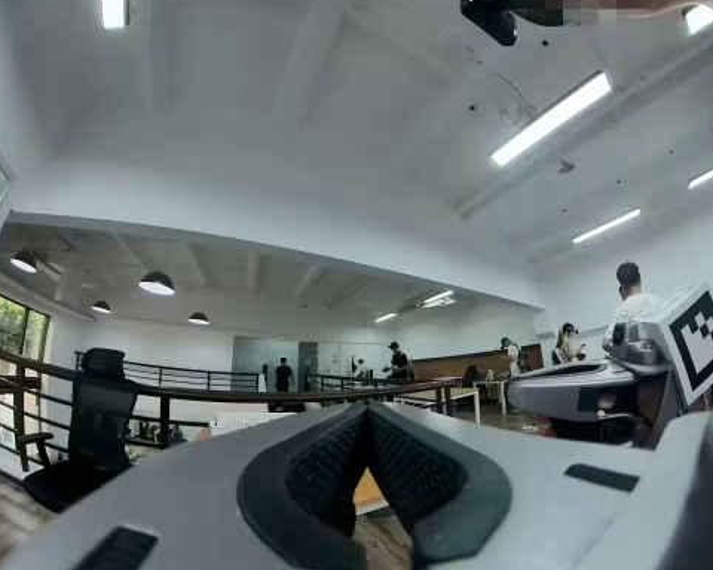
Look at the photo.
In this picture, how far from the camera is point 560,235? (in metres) Approximately 3.56 m.
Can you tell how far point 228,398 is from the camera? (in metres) Approximately 1.31 m.
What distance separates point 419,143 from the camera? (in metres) Approximately 2.51 m.
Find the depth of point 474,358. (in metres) Approximately 5.24 m.
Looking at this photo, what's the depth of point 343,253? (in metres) Approximately 2.11 m.
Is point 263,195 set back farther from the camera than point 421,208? No.
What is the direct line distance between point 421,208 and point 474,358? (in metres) Approximately 4.31 m.
